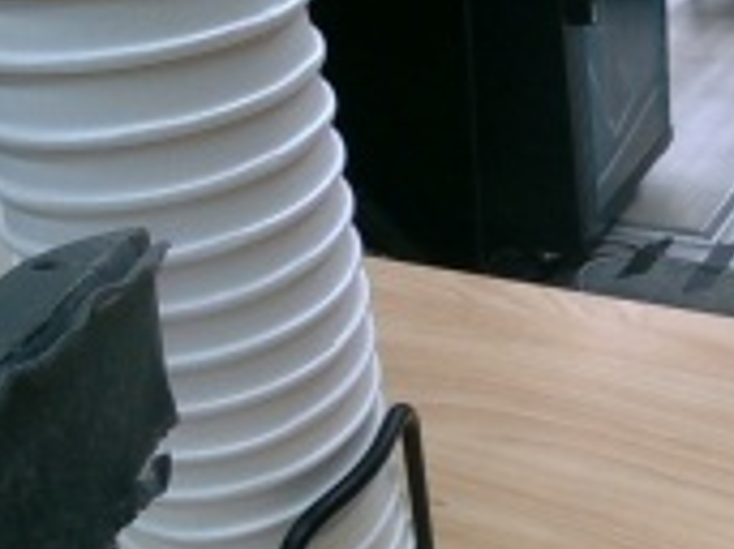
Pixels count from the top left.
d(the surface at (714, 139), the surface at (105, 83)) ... 7.8 ft
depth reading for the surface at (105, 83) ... 0.6 ft
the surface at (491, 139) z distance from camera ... 5.4 ft
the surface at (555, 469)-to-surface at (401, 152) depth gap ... 4.0 ft
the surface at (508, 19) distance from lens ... 5.0 ft
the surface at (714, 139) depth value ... 7.7 ft
